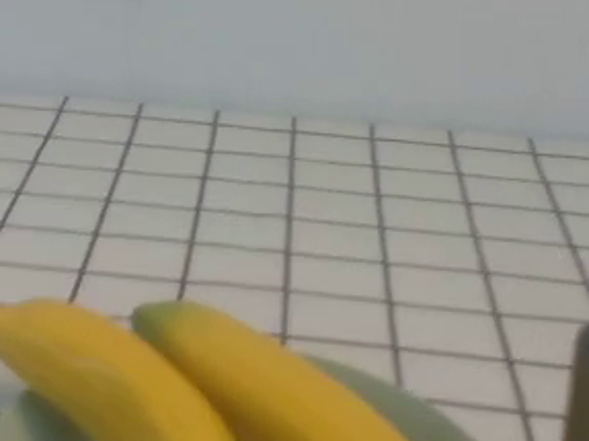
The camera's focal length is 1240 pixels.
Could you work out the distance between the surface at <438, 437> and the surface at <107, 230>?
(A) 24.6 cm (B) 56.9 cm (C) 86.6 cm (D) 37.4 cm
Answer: (A)
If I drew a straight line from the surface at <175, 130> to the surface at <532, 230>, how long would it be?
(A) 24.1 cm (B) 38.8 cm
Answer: (A)
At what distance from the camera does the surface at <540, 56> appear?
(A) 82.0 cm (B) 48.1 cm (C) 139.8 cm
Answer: (A)
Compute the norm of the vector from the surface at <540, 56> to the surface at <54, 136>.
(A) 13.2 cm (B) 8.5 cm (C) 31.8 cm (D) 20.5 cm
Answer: (C)
